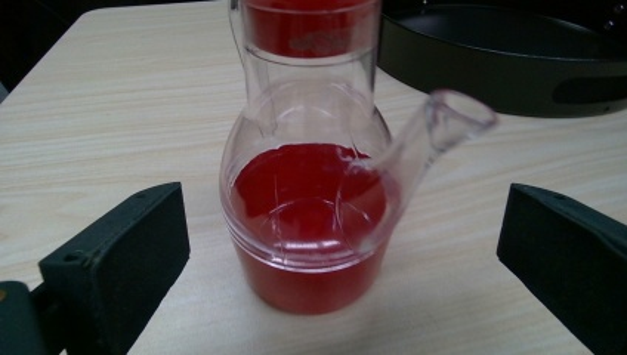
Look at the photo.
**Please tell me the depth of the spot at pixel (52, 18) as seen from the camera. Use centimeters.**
121.7 cm

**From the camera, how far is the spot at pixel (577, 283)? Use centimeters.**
6.9 cm

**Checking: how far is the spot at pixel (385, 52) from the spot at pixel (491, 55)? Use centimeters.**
8.3 cm

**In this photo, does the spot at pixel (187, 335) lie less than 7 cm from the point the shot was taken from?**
no

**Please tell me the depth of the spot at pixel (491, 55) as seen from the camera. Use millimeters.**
207 mm

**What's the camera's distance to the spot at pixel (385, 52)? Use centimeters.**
26.3 cm

